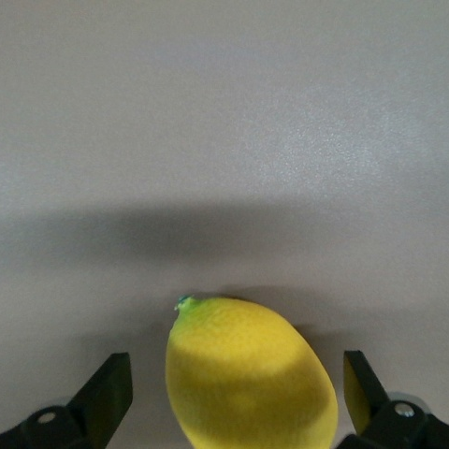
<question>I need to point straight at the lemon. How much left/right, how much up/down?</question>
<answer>To line the gripper up with the lemon, it should move 0.6 cm to the right and 0.0 cm down.</answer>
